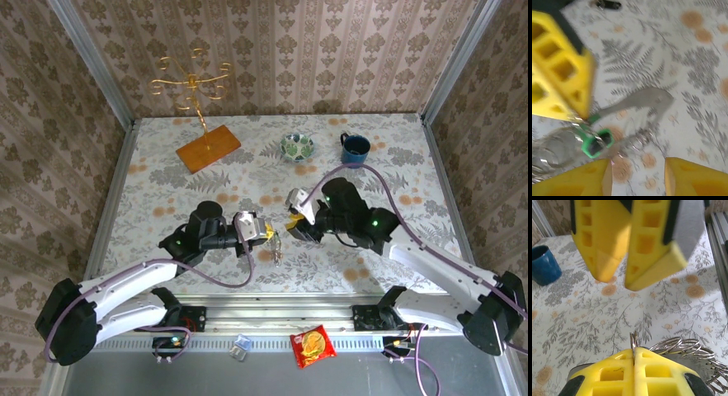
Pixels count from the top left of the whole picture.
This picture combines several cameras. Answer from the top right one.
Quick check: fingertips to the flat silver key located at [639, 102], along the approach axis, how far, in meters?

0.206 metres.

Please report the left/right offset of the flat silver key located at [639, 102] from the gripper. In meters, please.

Right: 0.006 metres.

